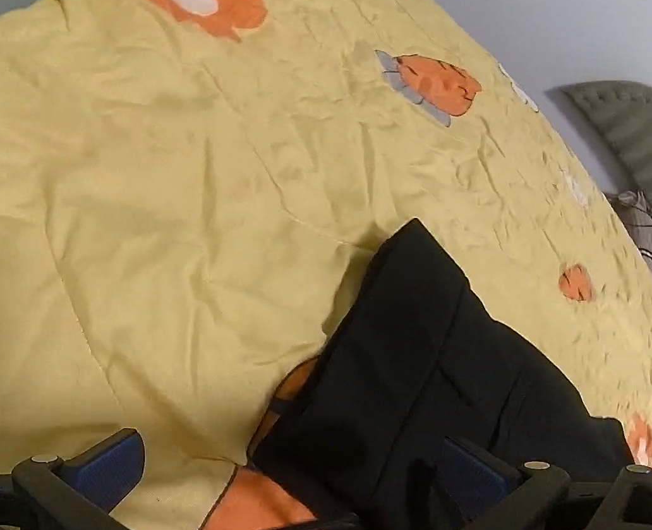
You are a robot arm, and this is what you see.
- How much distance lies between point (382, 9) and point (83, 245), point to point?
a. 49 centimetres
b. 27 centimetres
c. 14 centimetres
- a. 49 centimetres
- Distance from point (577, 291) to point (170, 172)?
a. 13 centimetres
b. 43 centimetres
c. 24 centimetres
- b. 43 centimetres
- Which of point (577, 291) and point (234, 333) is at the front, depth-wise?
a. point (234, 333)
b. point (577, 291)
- a. point (234, 333)
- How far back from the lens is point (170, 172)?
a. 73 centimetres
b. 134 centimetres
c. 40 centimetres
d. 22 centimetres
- d. 22 centimetres
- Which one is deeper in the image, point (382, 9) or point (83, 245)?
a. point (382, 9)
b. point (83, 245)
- a. point (382, 9)
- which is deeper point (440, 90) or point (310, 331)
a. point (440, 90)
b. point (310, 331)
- a. point (440, 90)
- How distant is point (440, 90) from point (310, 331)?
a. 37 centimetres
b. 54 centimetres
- a. 37 centimetres
